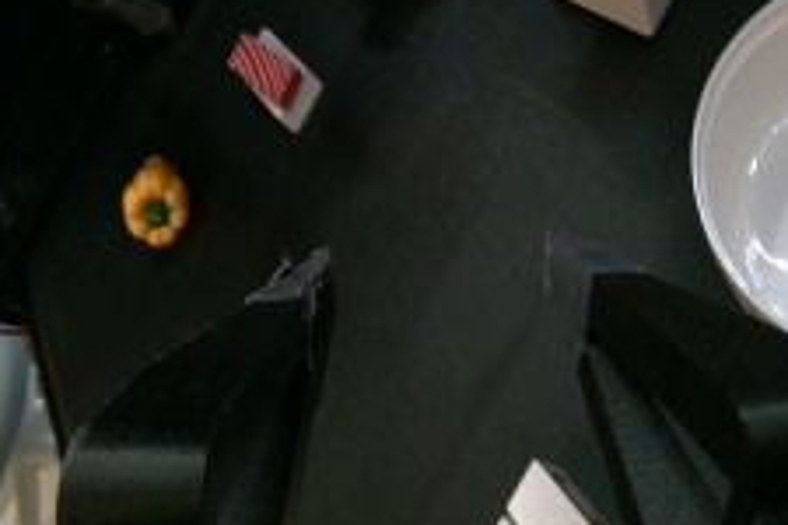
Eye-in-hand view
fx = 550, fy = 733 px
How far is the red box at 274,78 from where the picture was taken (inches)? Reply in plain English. Looking through the camera, the red box at 274,78 is about 16.5 inches away.
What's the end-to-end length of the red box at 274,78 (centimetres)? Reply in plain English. The longest visible dimension of the red box at 274,78 is 7.9 centimetres.
